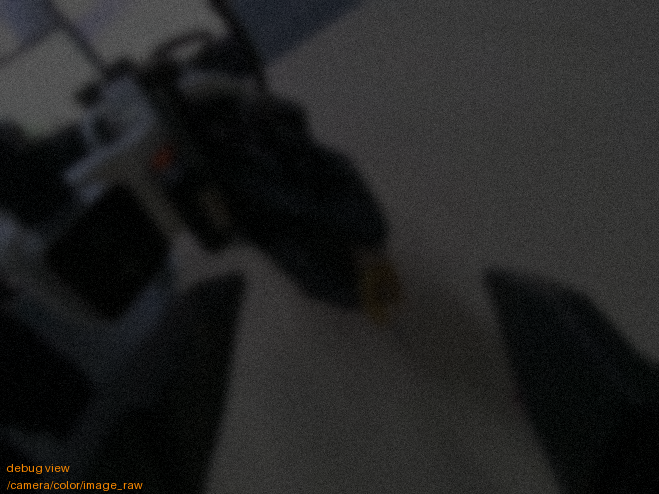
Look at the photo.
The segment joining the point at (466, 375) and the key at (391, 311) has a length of 3.7in.
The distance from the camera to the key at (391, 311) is 4.6in.
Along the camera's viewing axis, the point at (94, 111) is 7.8in out.
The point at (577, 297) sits 2.9in from the camera.
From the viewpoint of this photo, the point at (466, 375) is 7.4in away.
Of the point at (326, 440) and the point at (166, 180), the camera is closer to the point at (166, 180).
